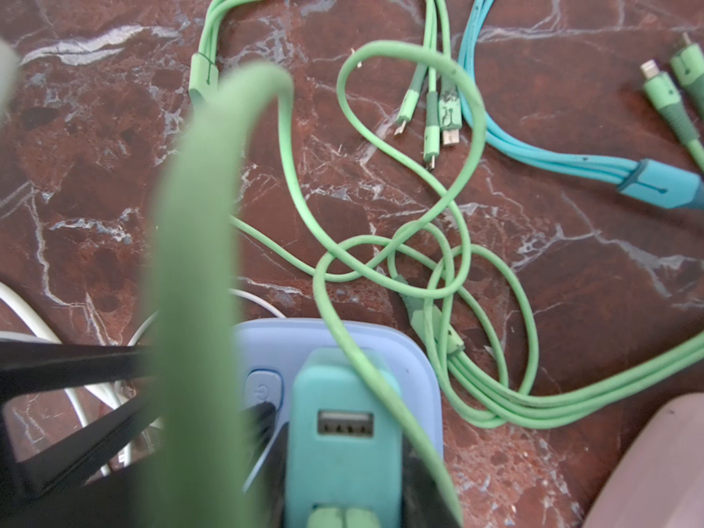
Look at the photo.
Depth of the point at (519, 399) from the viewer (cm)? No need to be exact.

That's 13 cm.

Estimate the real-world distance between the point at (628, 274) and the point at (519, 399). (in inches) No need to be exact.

About 3 in.

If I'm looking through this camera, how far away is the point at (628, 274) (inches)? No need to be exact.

It's 6 in away.

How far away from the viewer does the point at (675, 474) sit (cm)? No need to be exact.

Somewhere near 11 cm.

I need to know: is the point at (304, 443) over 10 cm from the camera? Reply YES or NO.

NO

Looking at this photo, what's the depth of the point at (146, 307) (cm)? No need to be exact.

About 16 cm from the camera.

